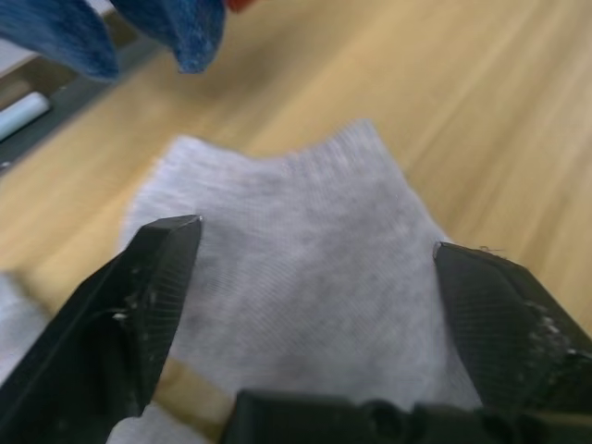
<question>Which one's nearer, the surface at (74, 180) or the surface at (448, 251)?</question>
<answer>The surface at (448, 251).</answer>
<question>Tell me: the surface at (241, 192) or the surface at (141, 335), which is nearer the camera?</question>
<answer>The surface at (141, 335).</answer>
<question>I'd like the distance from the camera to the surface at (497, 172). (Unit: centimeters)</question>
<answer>13.6 centimetres.</answer>
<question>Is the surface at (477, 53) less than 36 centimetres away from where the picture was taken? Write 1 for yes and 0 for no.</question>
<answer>1</answer>
